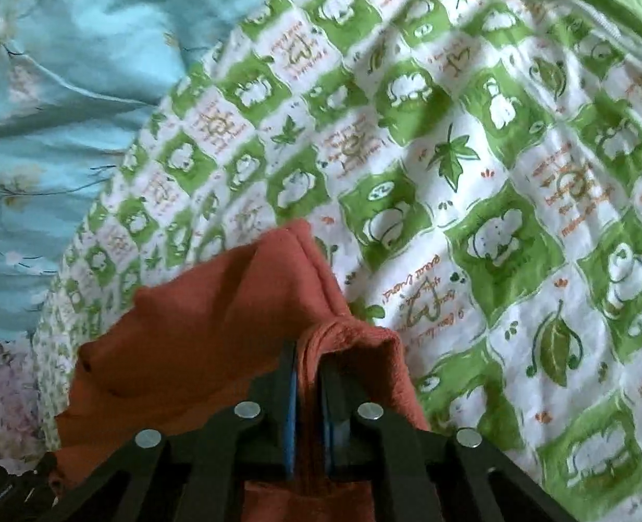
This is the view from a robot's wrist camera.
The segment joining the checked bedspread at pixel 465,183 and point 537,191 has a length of 3.2 cm.
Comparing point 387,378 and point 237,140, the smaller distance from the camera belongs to point 387,378.
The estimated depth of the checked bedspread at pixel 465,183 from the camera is 12.3 cm.
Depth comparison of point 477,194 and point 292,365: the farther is point 477,194.
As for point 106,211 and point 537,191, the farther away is point 106,211.
